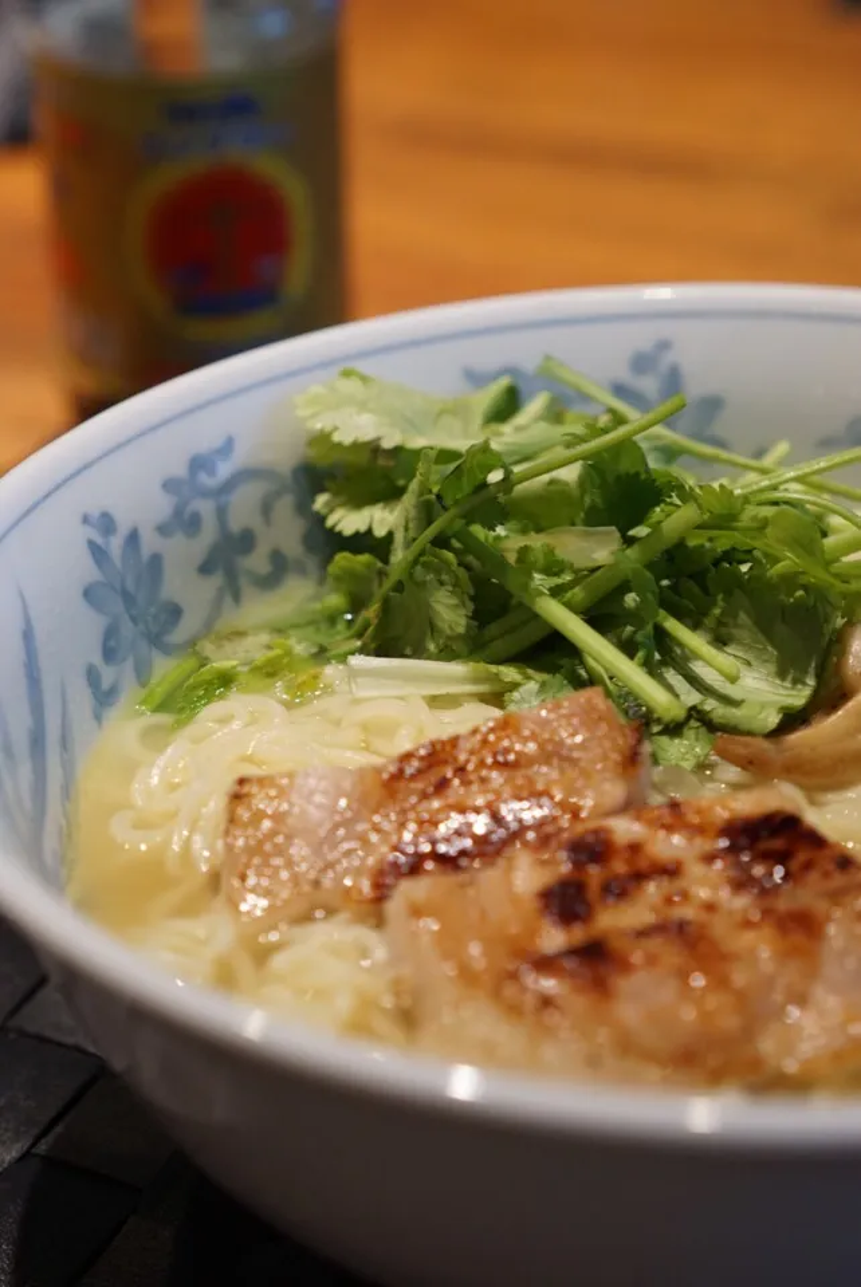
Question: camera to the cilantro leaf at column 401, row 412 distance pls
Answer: around 41.2 cm

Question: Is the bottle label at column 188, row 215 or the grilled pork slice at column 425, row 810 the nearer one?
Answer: the grilled pork slice

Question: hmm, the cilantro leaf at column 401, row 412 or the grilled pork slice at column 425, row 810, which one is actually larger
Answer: the grilled pork slice

